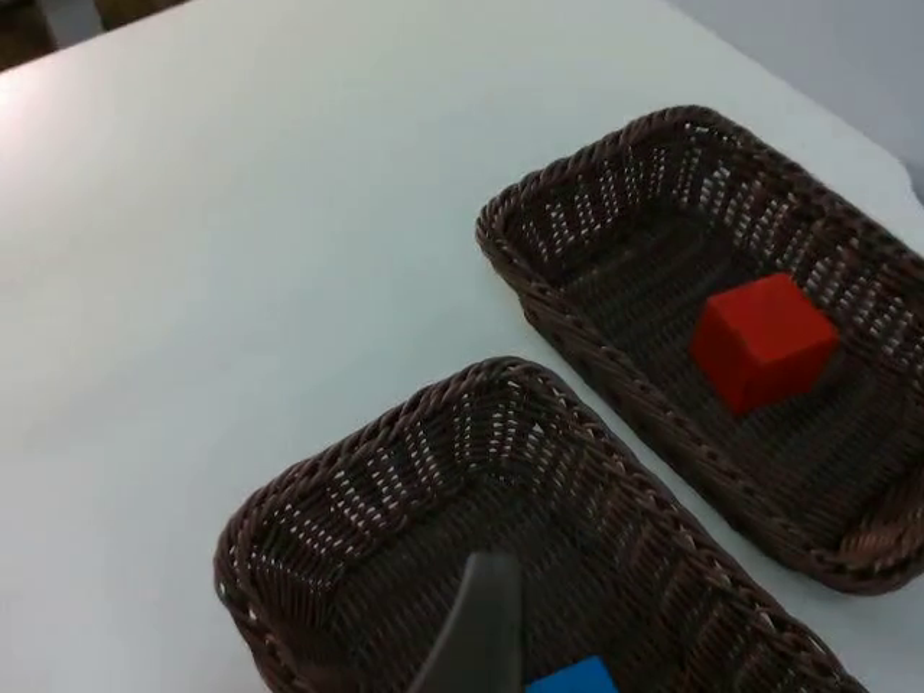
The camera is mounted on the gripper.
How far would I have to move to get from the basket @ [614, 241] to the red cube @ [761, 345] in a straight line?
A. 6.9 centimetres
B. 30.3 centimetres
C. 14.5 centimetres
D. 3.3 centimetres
C. 14.5 centimetres
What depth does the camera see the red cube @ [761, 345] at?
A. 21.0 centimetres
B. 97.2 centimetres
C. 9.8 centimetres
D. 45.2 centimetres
D. 45.2 centimetres
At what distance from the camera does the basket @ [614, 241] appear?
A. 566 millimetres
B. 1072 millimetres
A. 566 millimetres
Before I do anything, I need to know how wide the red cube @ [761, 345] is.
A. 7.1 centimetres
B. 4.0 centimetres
A. 7.1 centimetres
